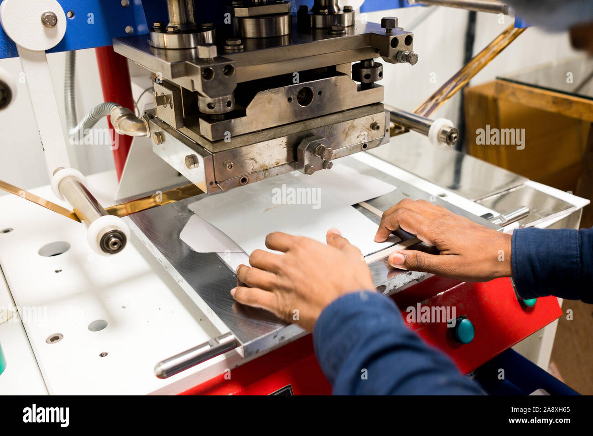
Check: the blue sleeve at pixel [381, 351] nearer than 70 inches to camera?
Yep.
Along the camera's viewing axis, how much farther is the red machine housing at pixel [431, 291] than the metal shaft at pixel [195, 356]? Report lengths in inches. Leave out the unit.
8.2
Please report the distance between the lens and the white roller at pixel [103, 228]. Report lengths in inches. Leave out the unit.
33.3
